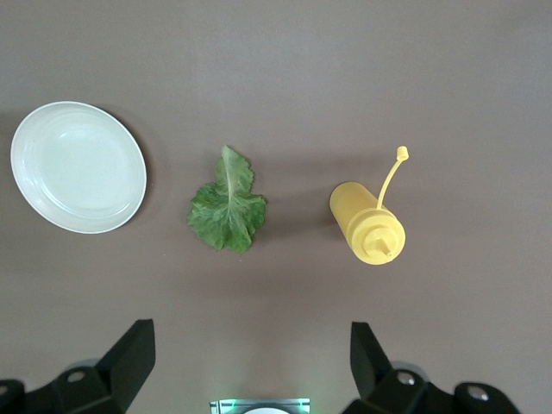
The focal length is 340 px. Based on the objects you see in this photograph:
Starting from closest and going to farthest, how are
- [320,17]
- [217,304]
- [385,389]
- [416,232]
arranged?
1. [385,389]
2. [320,17]
3. [416,232]
4. [217,304]

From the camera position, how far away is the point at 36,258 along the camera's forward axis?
560mm

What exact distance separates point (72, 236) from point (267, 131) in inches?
14.48

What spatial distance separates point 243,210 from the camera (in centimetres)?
51.7

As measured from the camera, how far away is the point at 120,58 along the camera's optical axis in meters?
0.47

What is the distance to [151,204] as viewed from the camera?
0.53 m

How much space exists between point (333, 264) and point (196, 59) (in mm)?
382

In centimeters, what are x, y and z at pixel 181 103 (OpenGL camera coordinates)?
(-14.1, 15.4, -48.7)

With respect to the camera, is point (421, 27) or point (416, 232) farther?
point (416, 232)

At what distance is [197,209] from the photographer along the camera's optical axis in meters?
0.52

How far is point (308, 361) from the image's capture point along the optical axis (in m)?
0.62

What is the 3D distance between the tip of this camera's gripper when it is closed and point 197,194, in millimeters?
389

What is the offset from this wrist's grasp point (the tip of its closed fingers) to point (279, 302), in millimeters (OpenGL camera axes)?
(14, -105, -423)

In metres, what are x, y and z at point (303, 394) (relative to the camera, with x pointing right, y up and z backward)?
(0.049, -0.364, -0.648)

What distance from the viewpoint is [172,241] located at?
553 mm

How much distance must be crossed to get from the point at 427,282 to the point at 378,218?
10.92 inches

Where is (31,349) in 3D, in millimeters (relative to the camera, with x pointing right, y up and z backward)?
(-458, -263, -614)

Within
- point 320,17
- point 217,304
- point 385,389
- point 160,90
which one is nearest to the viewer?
point 385,389

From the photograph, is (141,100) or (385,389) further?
(141,100)

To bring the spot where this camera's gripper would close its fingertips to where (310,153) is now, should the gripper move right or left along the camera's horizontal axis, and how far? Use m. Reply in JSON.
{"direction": "right", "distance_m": 0.061}

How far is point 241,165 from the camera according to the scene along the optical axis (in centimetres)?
49.6

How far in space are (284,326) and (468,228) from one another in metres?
0.36

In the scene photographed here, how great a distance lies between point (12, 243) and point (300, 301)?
0.49 meters

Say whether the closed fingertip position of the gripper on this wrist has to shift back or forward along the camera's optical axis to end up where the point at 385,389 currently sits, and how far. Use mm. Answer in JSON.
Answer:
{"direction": "back", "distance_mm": 64}

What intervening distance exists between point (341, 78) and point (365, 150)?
11.0 cm

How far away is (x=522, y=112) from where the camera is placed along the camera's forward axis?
0.49 meters

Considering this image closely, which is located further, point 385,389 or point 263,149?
point 263,149
